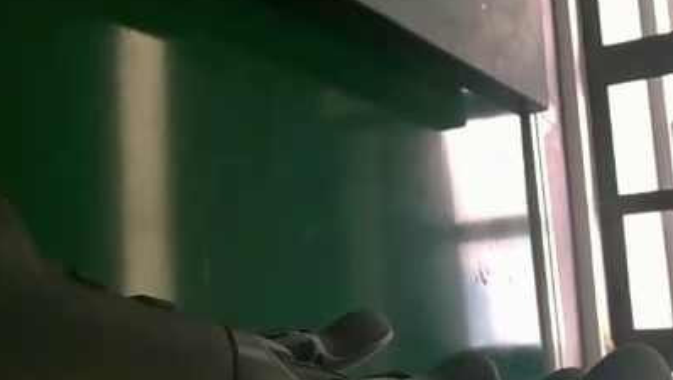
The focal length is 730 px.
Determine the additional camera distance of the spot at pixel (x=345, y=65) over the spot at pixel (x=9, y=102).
206 mm
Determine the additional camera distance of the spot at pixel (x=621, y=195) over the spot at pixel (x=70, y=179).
2558 mm
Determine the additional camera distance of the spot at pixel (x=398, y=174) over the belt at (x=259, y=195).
125 mm
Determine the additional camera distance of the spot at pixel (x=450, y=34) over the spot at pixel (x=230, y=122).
127 mm
